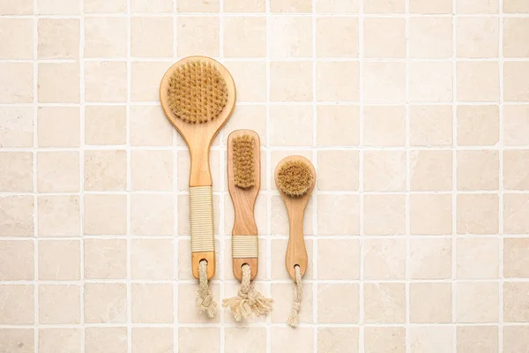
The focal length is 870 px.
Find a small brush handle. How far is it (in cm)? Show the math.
Pixel: (295, 241)
Edge pixels: (294, 199), (294, 279)
Size in the image = 279 - 199 = 80 px
True size ≈ 8.5 cm
Depth = focal length × true size / size in the image = 870 × 8.5 / 80 = 92.4 cm
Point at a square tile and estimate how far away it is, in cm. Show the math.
Pixel: (477, 37)
Edge pixels: (456, 39), (499, 35)
Size in the image = √((499 - 456)² + (39 - 35)²) = 43 px
True size ≈ 4.7 cm
Depth = focal length × true size / size in the image = 870 × 4.7 / 43 = 95.1 cm
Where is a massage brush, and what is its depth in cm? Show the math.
Pixel: (198, 127)
Edge pixels: (195, 56), (211, 316)
Size in the image = √((211 - 195)² + (316 - 56)²) = 260 px
True size ≈ 27.8 cm
Depth = focal length × true size / size in the image = 870 × 27.8 / 260 = 93.0 cm
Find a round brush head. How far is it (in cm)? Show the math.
Pixel: (197, 92)
Edge pixels: (197, 60), (197, 123)
Size in the image = 123 - 60 = 63 px
True size ≈ 6.7 cm
Depth = focal length × true size / size in the image = 870 × 6.7 / 63 = 92.5 cm
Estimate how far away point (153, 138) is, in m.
0.942
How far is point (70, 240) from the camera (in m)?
0.943
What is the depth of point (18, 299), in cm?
94.2
